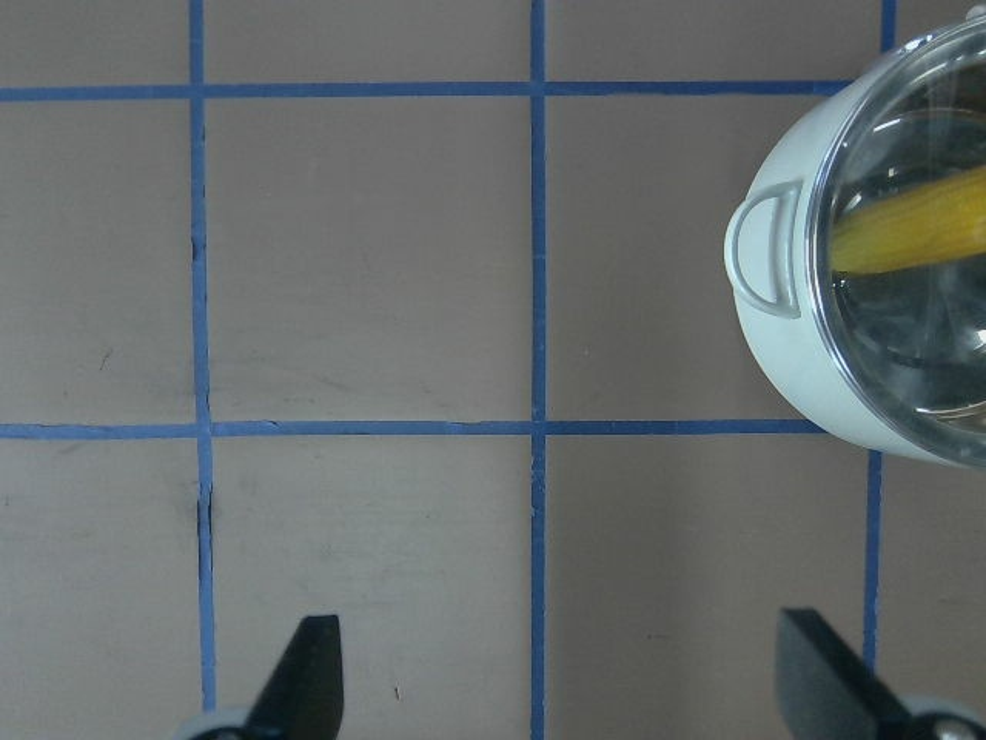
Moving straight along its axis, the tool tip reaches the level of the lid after 27.3cm.
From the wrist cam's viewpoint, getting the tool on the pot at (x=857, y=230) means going up.
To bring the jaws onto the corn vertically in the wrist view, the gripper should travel 11.6cm up.
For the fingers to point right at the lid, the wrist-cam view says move up.
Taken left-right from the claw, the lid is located 22.5cm right.
